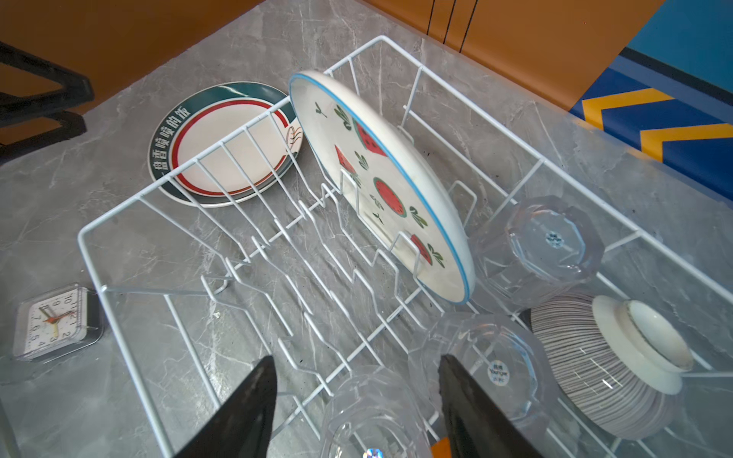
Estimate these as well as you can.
Question: A crop window starts centred on the image; to move it farther from the green-rimmed plate at <217, 110>, should it slide left or right?
Answer: Right.

Question: Where should a robot be, right or left of the green-rimmed plate at <217, 110>, to pull it away from the side edge of the picture it's nearest?
Answer: Right.

